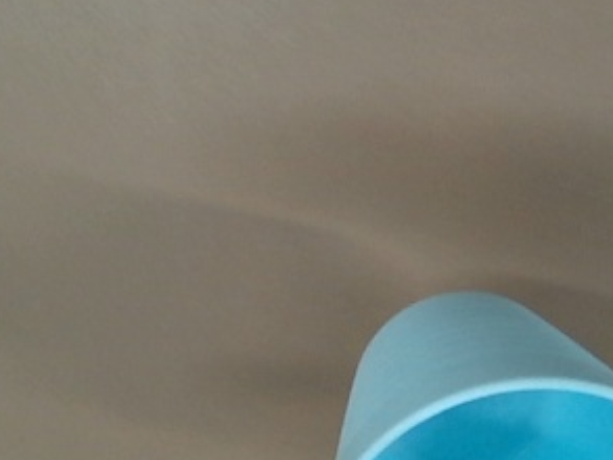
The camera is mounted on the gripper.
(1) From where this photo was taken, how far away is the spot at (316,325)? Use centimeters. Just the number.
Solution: 27.0
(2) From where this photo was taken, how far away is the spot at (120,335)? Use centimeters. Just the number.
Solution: 27.6
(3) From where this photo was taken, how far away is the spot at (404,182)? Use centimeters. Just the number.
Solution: 25.9
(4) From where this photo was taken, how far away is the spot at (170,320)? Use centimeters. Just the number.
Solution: 27.4
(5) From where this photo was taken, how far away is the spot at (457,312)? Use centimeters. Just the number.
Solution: 22.7
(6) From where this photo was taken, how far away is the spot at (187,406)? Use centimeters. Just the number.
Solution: 27.9
